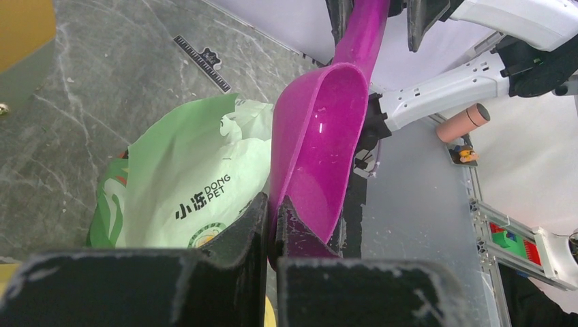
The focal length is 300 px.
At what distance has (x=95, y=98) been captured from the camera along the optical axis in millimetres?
458

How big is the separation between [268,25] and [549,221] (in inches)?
79.75

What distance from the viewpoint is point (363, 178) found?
0.668m

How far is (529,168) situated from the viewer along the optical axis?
1.456m

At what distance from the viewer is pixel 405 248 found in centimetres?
64.1

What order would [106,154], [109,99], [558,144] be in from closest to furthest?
[106,154]
[109,99]
[558,144]

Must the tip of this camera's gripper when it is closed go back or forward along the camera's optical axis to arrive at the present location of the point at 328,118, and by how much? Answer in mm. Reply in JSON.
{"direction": "forward", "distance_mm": 36}

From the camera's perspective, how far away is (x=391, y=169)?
0.729 m

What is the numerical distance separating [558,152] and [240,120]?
1.635 m

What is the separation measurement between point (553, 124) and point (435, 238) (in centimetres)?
98.0

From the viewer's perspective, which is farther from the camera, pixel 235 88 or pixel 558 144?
pixel 558 144

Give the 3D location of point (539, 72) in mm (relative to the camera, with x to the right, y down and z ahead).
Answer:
(357, -132, 413)

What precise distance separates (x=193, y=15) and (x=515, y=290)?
1214mm

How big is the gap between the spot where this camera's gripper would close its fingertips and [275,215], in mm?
33

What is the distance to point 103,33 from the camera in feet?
1.680

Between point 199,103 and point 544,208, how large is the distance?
6.946 ft

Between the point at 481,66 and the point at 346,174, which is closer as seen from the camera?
the point at 346,174

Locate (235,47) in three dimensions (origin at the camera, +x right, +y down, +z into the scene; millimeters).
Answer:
(-118, -263, 654)

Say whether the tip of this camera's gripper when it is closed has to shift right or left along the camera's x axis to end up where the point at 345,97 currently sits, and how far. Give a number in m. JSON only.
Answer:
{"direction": "right", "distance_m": 0.041}

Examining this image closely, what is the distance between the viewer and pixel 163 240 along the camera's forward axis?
0.749ft

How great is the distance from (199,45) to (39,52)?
296 mm

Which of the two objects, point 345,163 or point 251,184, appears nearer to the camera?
point 345,163

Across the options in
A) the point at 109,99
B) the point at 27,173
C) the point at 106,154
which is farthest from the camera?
the point at 109,99

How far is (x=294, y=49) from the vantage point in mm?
766

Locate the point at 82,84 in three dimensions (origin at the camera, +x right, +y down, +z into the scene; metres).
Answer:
(-0.324, -0.127, 0.457)

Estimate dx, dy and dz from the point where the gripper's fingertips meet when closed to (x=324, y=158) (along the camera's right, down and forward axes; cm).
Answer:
(2.8, -2.2, 3.1)

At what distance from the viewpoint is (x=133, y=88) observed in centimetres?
49.6
